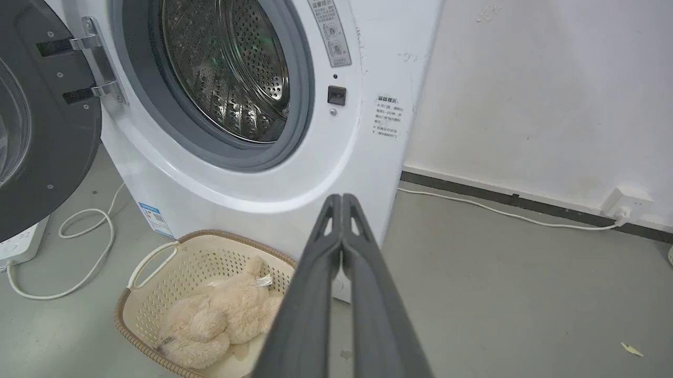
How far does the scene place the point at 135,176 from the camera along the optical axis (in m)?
0.56

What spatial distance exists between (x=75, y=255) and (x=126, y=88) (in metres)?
0.54

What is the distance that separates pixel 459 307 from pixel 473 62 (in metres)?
0.64

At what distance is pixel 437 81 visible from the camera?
2.439 ft

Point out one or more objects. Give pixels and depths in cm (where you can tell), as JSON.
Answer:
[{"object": "socket", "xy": [625, 202]}, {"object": "basket", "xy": [157, 272], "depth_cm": 49.7}, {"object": "round door", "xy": [48, 121], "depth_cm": 38.0}, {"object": "cream-beige plush laundry", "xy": [221, 320], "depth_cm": 43.8}, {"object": "white cable", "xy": [519, 217]}, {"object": "washing machine", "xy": [379, 172], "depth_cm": 33.9}]

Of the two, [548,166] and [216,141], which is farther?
[548,166]

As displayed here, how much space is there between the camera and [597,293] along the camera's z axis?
0.63m

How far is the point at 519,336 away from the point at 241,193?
680 mm

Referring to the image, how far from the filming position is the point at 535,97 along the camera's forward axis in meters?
0.68

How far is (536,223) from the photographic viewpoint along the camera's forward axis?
2.680 feet

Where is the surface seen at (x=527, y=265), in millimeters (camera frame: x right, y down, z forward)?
(537, 222, 699)

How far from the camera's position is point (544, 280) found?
0.66 m

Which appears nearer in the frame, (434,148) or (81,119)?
(81,119)

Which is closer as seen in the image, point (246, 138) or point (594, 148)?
point (246, 138)

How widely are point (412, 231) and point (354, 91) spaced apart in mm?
583

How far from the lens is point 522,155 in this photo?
0.77 metres

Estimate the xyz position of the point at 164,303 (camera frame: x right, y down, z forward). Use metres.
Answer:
(-0.353, 0.246, 0.524)

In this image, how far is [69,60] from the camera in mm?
369
